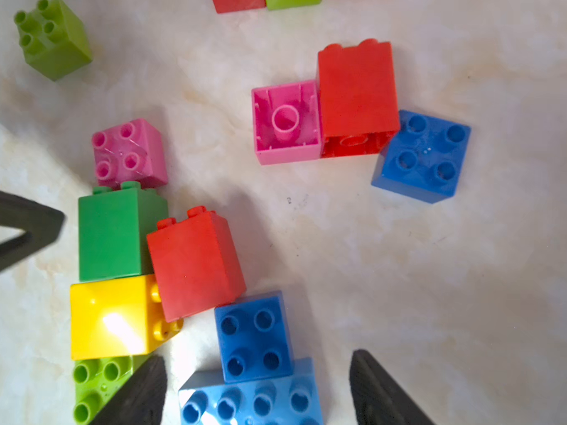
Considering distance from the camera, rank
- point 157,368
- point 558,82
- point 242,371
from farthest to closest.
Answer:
1. point 558,82
2. point 242,371
3. point 157,368

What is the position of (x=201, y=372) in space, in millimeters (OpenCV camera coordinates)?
(-45, 80, 147)

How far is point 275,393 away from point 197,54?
181 mm

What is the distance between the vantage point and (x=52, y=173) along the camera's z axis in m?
0.17

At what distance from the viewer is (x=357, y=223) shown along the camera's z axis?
0.498 ft

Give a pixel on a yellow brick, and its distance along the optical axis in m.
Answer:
(111, 316), 0.124 m

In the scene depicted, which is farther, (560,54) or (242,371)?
(560,54)

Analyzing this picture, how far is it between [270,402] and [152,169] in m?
0.12

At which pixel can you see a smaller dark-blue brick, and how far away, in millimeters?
(254, 338), 130 millimeters

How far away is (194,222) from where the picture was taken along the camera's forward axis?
0.414 ft

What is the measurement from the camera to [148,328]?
12.4cm

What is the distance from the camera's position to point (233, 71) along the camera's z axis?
16.6cm

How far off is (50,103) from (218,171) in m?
0.13

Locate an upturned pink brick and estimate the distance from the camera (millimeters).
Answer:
[286,122], 146 millimeters

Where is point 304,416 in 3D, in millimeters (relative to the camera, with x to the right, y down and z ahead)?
(9, 85, 126)

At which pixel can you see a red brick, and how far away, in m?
(194, 264), 0.124 m

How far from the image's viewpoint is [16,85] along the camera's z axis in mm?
175

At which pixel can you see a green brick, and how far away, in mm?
(113, 235), 128 mm

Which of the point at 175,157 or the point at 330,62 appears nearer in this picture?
the point at 330,62

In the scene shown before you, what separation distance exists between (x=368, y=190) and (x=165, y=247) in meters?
0.11

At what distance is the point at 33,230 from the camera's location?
0.11m

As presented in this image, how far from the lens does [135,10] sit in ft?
0.58

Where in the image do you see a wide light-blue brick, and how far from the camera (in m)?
(254, 419), 0.127 m
